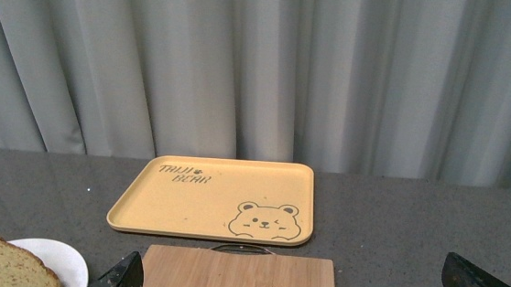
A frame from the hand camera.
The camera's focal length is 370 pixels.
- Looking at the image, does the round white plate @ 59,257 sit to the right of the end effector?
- no
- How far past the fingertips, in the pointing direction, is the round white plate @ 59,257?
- 10.3 inches.
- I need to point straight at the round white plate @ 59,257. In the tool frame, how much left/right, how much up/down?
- 9.8 inches to the left / 9.3 inches down.
